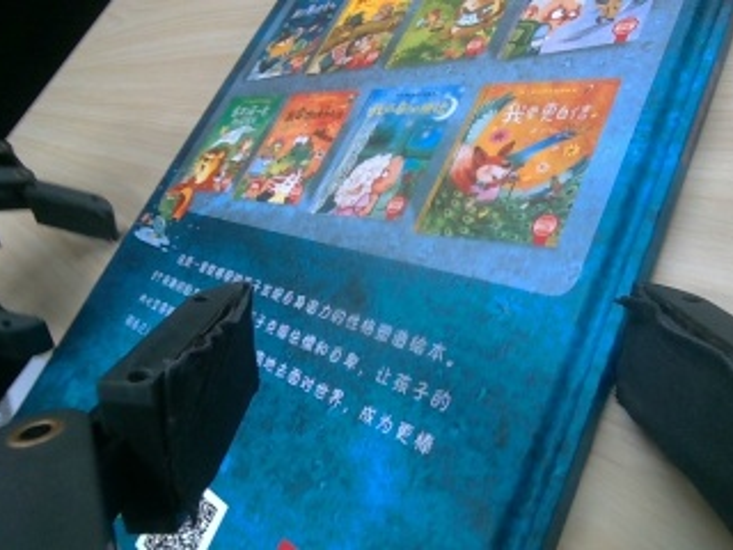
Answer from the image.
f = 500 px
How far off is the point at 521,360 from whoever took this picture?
115mm
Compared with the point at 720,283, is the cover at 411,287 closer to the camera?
No
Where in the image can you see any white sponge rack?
Not in view
